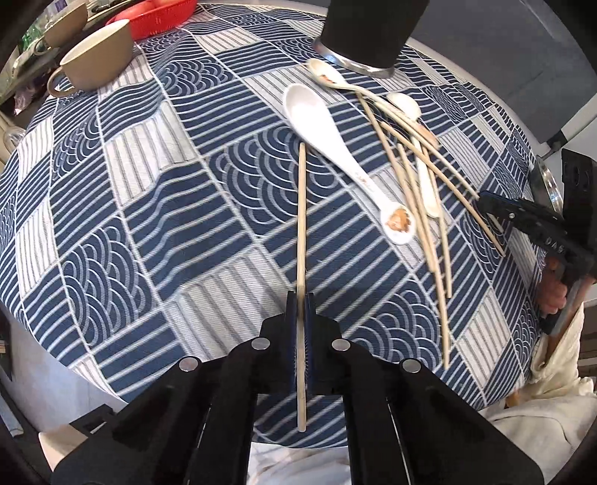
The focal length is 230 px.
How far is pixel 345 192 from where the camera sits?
156 mm

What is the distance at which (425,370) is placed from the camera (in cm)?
6.1

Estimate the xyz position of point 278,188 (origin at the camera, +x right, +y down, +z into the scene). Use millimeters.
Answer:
(-13, -35, 148)

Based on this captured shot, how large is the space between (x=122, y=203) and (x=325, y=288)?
0.492 feet

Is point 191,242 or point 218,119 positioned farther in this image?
point 218,119

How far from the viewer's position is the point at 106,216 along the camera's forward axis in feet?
0.39

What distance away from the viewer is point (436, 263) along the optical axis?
15.1cm

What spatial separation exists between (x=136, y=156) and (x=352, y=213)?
0.552ft

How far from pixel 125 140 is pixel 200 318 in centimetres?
15.8

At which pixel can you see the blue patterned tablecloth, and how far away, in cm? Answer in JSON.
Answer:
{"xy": [149, 208], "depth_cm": 12.8}

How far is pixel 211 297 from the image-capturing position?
0.399 feet

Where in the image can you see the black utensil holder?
[366,33]

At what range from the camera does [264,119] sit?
16.4cm

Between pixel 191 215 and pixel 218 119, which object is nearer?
pixel 191 215

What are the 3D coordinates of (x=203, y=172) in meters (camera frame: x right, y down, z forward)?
(-0.064, -0.048, 0.142)

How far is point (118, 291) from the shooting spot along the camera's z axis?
0.11 m

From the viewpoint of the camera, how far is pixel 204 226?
132 millimetres

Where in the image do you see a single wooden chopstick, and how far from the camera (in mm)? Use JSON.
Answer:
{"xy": [301, 208], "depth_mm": 145}

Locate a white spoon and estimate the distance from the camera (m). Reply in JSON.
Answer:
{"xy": [317, 115], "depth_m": 0.150}

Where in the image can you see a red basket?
(156, 18)

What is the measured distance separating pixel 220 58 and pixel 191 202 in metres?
0.19

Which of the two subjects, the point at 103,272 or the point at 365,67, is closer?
the point at 103,272
